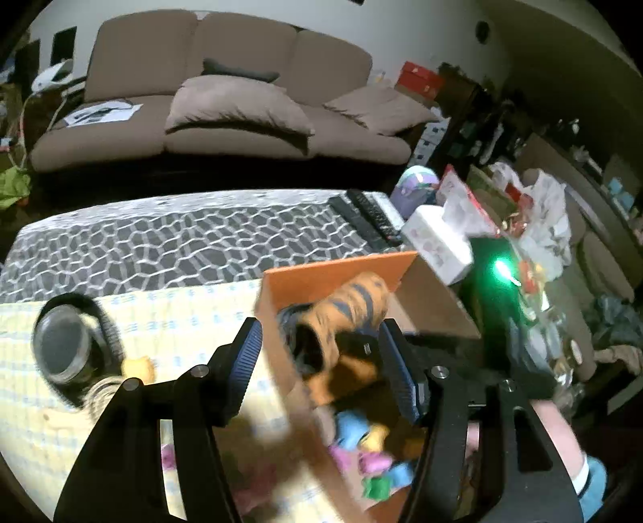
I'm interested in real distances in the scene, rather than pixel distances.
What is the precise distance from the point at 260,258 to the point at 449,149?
228.4cm

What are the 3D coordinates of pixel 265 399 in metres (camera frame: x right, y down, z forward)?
(-0.059, 0.153, 0.239)

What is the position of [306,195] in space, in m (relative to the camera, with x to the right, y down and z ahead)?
(-0.029, -0.145, 0.540)

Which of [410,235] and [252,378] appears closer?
[252,378]

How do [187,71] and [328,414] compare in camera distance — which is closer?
[328,414]

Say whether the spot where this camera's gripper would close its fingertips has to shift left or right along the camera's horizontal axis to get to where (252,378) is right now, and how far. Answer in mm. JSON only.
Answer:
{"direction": "left", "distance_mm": 74}

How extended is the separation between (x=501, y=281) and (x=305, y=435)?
215 millimetres

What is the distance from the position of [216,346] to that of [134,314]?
115mm

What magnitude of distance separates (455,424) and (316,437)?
0.153 m

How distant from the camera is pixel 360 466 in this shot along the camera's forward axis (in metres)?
0.204

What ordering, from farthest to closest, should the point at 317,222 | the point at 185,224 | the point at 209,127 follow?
the point at 209,127, the point at 317,222, the point at 185,224

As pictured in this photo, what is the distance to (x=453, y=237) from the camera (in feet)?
1.473

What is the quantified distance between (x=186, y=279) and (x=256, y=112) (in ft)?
2.165

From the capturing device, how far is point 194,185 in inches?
32.26

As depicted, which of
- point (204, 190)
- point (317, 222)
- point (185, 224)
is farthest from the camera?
point (204, 190)

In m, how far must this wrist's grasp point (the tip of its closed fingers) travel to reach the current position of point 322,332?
0.079

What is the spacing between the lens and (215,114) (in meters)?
0.653

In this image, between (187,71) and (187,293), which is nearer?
(187,293)

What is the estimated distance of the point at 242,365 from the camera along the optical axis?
92mm

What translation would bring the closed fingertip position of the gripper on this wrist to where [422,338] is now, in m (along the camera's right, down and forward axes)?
(0.076, 0.022, 0.035)

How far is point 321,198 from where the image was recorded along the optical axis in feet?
1.811

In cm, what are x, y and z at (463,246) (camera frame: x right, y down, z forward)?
(29.2, -2.8, 44.1)

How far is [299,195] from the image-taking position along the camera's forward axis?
0.532m

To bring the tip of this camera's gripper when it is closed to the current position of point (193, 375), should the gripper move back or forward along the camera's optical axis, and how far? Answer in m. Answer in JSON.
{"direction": "back", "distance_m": 0.057}

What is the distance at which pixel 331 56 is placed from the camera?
3.729 feet

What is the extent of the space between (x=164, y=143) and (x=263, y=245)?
60.4 cm

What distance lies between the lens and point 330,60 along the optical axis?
3.785ft
